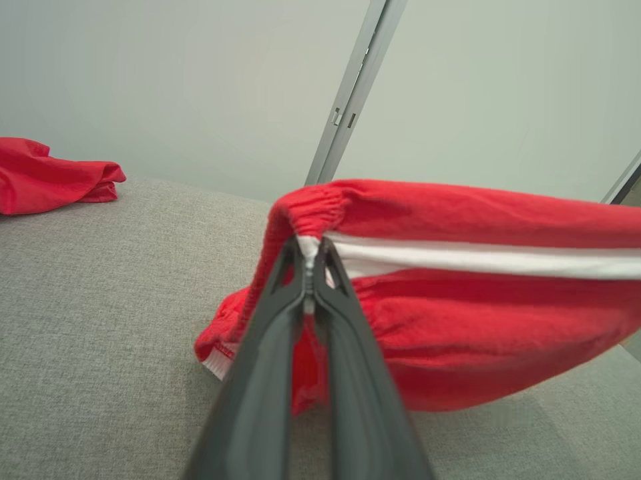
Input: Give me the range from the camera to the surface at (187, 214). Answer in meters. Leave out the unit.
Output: 0.351
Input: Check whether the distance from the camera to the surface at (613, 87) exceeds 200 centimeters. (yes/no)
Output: No
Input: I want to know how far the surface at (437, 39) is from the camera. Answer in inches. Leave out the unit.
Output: 26.2
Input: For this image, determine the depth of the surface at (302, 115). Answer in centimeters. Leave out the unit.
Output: 67.2
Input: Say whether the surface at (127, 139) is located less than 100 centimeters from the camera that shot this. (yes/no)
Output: Yes
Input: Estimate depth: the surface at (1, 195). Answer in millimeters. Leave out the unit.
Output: 235
